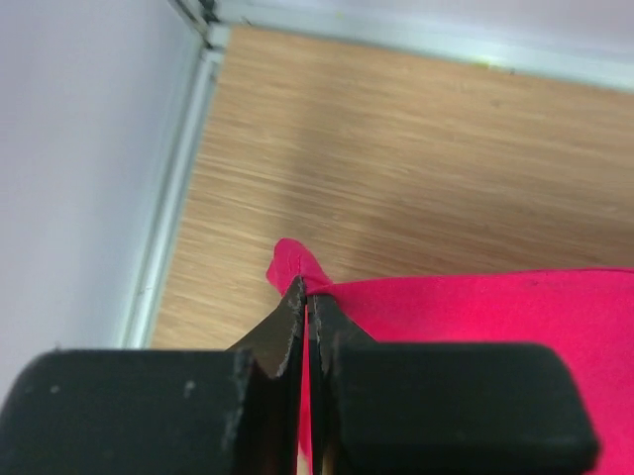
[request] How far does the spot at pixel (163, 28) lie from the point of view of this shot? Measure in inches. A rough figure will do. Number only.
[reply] 16
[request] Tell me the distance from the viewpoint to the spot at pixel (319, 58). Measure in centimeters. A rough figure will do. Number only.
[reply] 38
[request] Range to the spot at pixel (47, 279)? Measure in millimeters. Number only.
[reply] 341
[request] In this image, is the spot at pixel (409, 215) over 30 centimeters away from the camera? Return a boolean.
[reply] True
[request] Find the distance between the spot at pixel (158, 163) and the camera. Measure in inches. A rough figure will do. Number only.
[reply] 17
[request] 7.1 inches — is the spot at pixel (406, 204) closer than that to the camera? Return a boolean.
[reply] False
